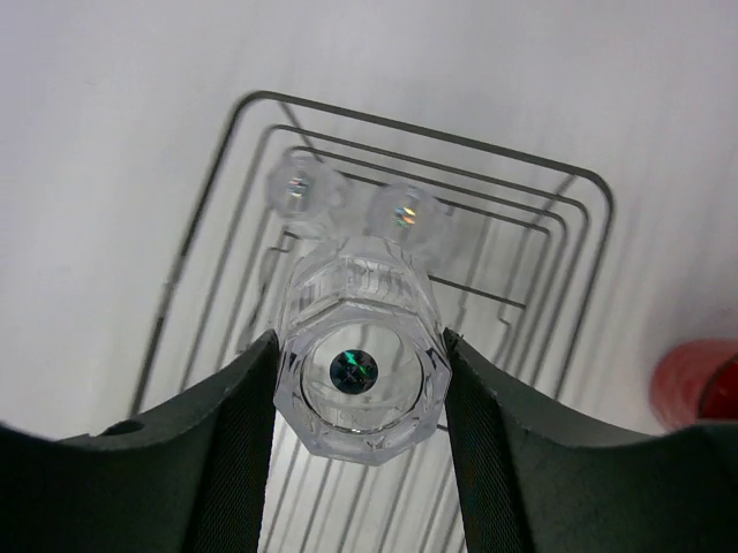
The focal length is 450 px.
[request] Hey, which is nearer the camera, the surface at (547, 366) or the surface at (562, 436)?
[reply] The surface at (562, 436).
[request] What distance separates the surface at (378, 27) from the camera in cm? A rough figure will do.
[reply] 40 cm.
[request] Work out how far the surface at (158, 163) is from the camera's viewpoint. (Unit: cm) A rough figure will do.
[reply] 44 cm.
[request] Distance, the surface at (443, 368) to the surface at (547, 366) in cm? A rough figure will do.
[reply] 26 cm.
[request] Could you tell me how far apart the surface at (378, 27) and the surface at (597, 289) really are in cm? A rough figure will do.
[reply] 30 cm.
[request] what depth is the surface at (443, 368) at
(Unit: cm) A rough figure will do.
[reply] 13 cm.
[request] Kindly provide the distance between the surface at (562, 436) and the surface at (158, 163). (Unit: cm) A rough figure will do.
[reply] 47 cm.
